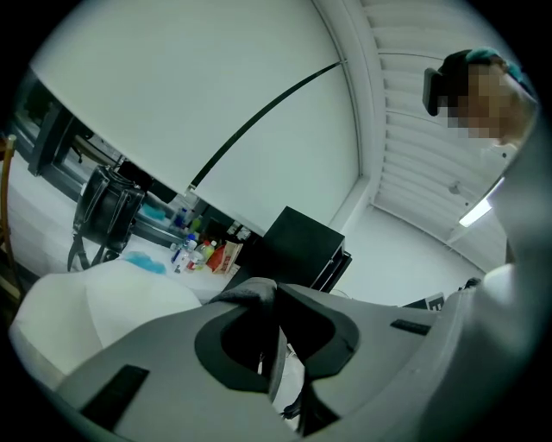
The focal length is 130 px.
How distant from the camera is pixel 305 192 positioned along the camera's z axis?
118.7 cm

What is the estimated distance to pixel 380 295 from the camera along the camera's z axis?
74.63 inches

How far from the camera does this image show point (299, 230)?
0.610m

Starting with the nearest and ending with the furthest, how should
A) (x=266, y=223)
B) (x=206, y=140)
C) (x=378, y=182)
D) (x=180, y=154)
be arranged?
(x=180, y=154)
(x=206, y=140)
(x=266, y=223)
(x=378, y=182)

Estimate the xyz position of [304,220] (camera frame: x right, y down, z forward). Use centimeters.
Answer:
(14.0, -0.2, 61.9)

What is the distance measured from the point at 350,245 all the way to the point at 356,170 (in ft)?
4.951

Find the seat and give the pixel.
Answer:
[103, 298]

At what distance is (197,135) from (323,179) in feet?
3.847

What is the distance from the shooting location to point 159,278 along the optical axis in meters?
0.381

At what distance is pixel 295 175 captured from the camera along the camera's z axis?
0.995 metres

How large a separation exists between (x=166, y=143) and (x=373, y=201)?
11.108ft

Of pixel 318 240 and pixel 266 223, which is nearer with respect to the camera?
pixel 318 240

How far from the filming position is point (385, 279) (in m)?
1.966

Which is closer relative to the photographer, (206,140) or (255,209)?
(206,140)

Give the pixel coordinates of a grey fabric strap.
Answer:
[252, 292]

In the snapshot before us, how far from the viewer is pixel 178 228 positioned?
2.796ft

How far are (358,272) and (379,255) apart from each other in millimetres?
559

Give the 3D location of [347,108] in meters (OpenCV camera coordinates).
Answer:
(0.761, -1.204, 1.029)

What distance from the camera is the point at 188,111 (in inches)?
15.52
